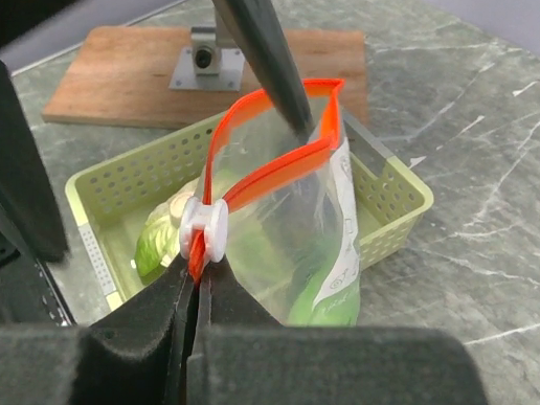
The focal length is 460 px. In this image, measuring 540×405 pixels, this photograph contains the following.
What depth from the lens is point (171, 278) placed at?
0.105m

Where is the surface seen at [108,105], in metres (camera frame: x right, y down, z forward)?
(-0.226, -0.136, 0.609)

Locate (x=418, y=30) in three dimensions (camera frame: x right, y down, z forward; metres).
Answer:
(0.226, -0.266, 0.723)

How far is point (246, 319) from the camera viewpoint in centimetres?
8.3

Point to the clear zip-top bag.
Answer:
[292, 227]

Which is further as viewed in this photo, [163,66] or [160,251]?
[163,66]

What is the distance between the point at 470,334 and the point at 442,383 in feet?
1.473

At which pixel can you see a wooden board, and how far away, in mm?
(124, 75), 647 mm

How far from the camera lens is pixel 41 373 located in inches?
1.17

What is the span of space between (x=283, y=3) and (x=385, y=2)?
17.1 cm

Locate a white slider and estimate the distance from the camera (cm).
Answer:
(204, 229), 10.9 cm

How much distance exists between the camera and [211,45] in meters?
0.599

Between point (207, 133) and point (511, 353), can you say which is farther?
point (207, 133)

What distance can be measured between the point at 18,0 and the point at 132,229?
38.9 cm

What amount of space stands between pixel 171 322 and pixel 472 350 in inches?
16.25

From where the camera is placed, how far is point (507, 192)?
21.01 inches

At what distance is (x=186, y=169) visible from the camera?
1.671 feet

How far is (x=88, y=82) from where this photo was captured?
63.9 cm

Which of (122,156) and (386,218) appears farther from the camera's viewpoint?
(386,218)

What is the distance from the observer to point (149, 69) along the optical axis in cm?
65.5
